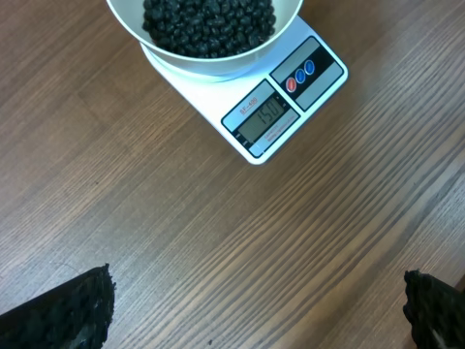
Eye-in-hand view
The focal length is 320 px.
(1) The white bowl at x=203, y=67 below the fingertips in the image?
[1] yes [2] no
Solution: 2
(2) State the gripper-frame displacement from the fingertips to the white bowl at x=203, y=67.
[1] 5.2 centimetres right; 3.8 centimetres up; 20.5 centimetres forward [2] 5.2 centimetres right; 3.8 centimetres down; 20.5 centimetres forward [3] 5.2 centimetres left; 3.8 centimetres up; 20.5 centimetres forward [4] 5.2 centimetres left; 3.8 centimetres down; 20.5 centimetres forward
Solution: 3
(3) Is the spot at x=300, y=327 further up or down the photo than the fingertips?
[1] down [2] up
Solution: 1
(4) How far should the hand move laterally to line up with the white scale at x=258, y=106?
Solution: 0.9 centimetres left
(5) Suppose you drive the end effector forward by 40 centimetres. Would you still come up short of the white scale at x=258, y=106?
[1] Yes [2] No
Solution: 2
